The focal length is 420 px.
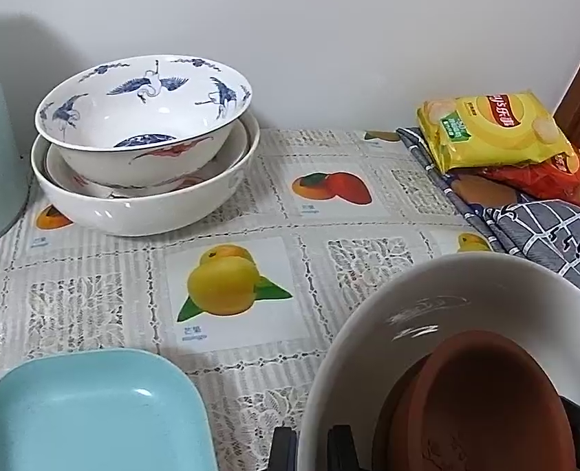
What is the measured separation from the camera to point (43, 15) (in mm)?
319

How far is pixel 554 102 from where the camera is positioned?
2.014 ft

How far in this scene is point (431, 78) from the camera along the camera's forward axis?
52.5cm

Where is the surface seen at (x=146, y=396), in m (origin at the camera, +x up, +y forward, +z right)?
(-0.091, 0.226, -0.086)

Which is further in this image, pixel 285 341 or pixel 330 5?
pixel 330 5

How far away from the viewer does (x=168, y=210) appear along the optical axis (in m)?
0.294

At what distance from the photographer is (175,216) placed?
306 mm

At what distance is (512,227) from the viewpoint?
0.376m

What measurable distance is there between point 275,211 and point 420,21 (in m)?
0.310

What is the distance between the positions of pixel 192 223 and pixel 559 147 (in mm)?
418

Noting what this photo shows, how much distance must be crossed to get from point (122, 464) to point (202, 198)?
188 millimetres

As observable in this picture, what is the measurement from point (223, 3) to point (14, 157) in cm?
24.6

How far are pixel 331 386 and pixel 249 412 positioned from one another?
0.178 meters

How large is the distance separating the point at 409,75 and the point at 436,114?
77 mm

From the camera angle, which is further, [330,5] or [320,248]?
[330,5]

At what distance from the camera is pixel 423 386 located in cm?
9.2

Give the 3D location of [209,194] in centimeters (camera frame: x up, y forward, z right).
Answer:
(3.1, 30.7, -5.9)

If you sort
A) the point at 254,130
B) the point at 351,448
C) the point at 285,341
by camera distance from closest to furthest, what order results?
the point at 351,448
the point at 285,341
the point at 254,130

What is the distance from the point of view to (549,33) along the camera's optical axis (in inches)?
19.93

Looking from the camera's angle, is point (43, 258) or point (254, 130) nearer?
point (43, 258)

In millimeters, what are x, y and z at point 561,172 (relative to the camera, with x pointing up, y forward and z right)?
(101, 469, 347)

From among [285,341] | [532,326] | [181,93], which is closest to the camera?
[532,326]

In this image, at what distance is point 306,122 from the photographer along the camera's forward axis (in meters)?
0.516
